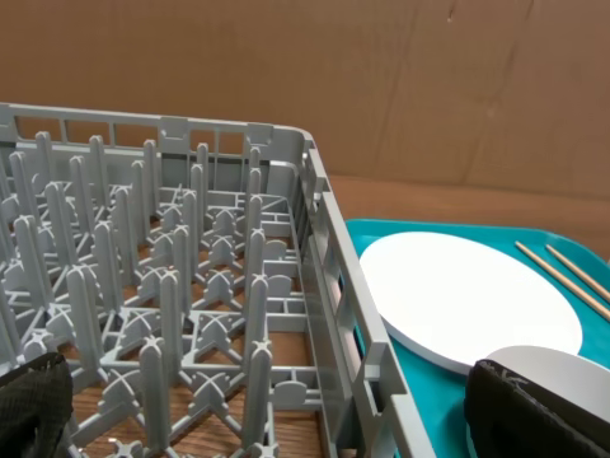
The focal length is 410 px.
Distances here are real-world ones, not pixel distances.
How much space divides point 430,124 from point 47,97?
53.8cm

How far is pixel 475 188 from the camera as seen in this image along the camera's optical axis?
654 millimetres

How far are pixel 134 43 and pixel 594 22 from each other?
0.583 meters

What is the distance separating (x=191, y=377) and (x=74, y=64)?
46.8cm

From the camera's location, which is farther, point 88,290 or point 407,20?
point 407,20

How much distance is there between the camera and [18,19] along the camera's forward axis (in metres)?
0.493

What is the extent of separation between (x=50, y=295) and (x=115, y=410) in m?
0.116

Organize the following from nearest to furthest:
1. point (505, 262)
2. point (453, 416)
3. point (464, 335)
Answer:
point (453, 416), point (464, 335), point (505, 262)

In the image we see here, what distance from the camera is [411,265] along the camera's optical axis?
1.382 ft

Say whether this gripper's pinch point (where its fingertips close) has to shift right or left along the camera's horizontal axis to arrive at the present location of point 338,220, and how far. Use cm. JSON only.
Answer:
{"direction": "right", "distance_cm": 3.2}

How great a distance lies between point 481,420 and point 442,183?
1.943ft

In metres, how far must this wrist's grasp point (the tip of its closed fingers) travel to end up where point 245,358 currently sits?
0.200

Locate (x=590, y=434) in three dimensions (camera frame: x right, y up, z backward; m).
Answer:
(0.043, -0.031, -0.066)

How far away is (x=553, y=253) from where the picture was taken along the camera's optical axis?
498 millimetres

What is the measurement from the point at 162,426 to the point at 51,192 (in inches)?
7.97

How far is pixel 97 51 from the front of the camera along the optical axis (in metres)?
0.517

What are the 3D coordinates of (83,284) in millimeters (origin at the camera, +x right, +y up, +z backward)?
(-130, -32, -231)

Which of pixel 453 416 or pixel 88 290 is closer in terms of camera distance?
pixel 88 290

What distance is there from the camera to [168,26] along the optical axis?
506 millimetres

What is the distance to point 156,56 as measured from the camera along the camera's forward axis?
52.4cm

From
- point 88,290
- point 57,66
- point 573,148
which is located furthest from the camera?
point 573,148

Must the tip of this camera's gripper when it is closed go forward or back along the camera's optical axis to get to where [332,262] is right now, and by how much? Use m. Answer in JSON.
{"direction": "forward", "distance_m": 0.190}

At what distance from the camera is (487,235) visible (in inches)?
19.90

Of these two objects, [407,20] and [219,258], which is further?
[407,20]

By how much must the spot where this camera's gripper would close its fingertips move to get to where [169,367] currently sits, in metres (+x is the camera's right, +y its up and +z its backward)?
(-0.080, -0.056, -0.168)

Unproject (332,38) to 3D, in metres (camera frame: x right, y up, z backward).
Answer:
(0.034, 0.241, -0.528)

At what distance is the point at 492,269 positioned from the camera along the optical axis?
434 mm
